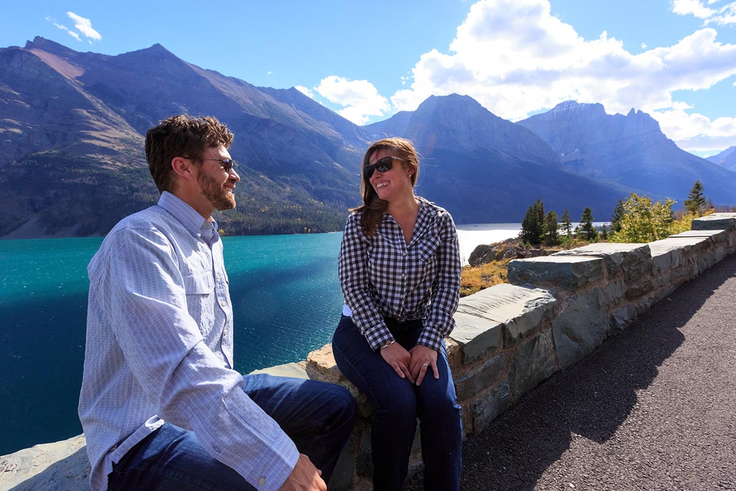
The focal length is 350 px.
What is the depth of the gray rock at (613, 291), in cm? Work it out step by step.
Opposite edges: (614, 279), (614, 307)
Physical size ≈ 27.9 cm
Size in pixels = 307 - 279 = 28 px
Distance = focal length * physical size / size in pixels = 350 * 27.9 / 28 = 348.8 cm
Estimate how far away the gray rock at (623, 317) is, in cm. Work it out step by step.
Opposite edges: (612, 326), (633, 317)
Physical size ≈ 22.6 cm
Size in pixels = sqrt((633 - 612)^2 + (326 - 317)^2) = 23 px
Distance = focal length * physical size / size in pixels = 350 * 22.6 / 23 = 343.9 cm
